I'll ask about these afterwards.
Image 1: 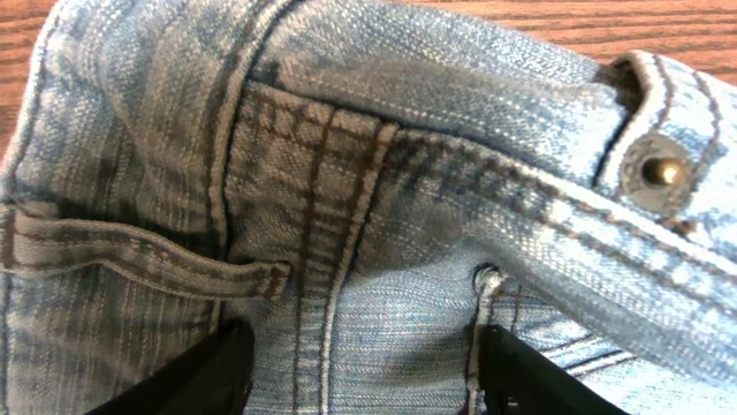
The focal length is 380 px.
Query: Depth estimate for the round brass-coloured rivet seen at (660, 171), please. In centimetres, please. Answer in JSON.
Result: {"value_cm": 7.1}
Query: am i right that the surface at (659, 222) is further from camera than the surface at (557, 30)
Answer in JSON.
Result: {"value": false}
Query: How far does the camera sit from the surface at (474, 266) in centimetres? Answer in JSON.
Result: {"value_cm": 9.0}
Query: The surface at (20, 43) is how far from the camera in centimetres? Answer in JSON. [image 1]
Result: {"value_cm": 9.2}
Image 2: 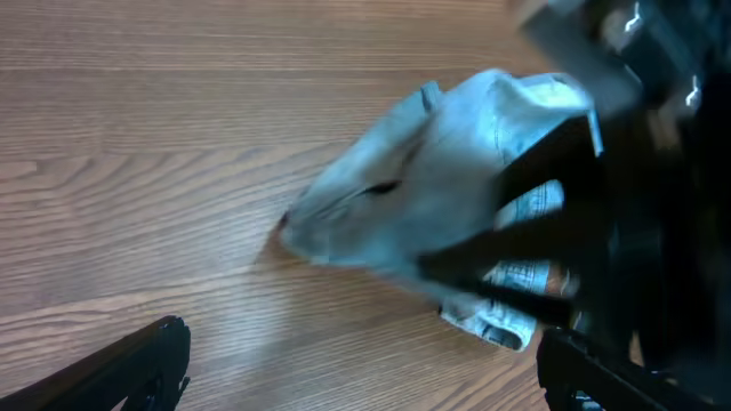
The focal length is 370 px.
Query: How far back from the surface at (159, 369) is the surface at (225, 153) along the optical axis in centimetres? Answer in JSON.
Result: {"value_cm": 28.5}
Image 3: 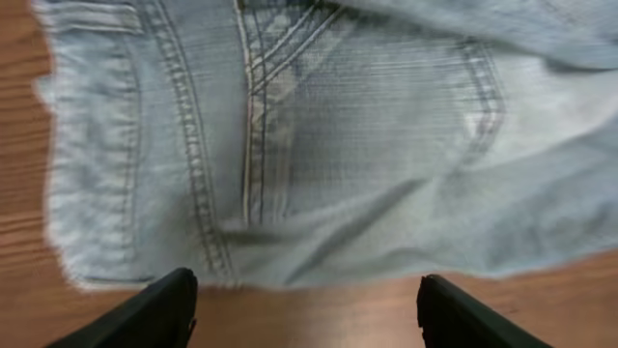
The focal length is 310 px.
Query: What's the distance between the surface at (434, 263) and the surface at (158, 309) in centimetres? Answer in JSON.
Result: {"value_cm": 18.1}
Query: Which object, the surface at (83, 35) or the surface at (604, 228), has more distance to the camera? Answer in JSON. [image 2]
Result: {"value": "surface at (83, 35)"}
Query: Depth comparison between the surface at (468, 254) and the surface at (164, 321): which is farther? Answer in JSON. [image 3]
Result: {"value": "surface at (468, 254)"}
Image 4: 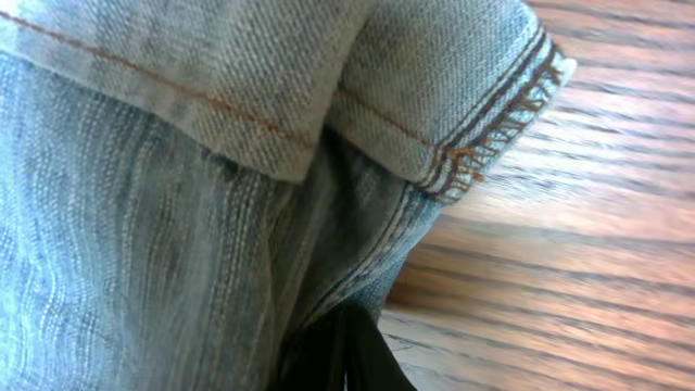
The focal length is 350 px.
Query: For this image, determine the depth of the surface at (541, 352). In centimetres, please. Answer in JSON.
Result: {"value_cm": 10.2}
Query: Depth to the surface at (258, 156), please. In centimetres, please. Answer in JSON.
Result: {"value_cm": 7.9}
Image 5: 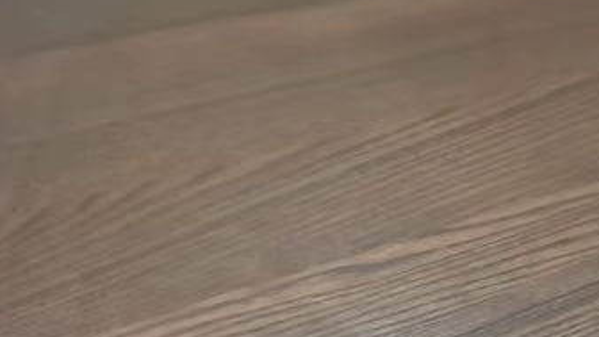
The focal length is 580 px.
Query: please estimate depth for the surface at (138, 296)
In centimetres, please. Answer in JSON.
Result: {"value_cm": 31.8}
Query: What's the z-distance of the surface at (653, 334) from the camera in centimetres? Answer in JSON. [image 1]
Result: {"value_cm": 7.0}
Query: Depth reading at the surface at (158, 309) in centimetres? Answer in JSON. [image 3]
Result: {"value_cm": 7.3}
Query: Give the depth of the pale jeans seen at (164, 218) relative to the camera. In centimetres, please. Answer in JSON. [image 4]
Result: {"value_cm": 9.3}
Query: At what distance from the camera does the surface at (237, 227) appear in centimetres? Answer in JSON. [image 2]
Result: {"value_cm": 35.2}
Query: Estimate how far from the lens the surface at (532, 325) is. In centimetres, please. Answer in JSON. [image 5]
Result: {"value_cm": 28.2}
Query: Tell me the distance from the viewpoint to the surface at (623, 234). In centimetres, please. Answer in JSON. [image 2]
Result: {"value_cm": 9.8}
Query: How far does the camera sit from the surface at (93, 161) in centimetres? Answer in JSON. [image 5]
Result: {"value_cm": 42.5}
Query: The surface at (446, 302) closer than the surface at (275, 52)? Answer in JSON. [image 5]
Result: {"value": true}
